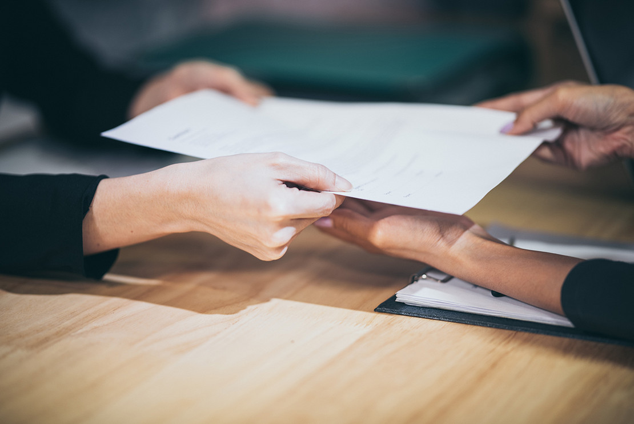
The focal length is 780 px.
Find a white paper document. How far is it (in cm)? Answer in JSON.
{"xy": [350, 144], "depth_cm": 58.6}
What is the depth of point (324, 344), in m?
0.48
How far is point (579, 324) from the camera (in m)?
0.47
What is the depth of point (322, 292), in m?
0.54
